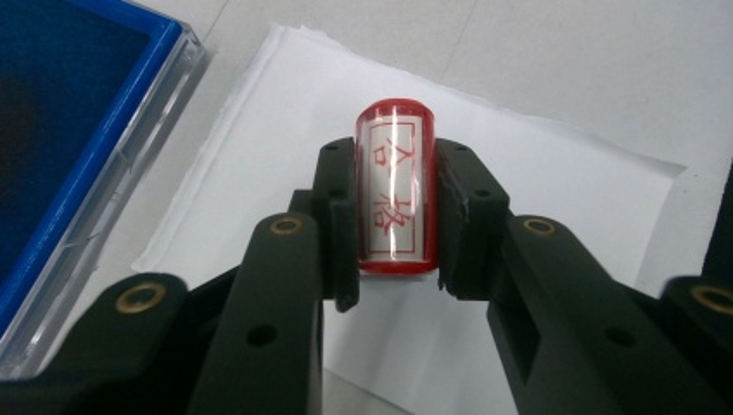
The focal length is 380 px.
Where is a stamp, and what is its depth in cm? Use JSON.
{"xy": [395, 189], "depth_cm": 9.7}
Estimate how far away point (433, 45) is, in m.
0.145
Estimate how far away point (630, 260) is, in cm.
12.7
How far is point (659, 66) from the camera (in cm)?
14.3
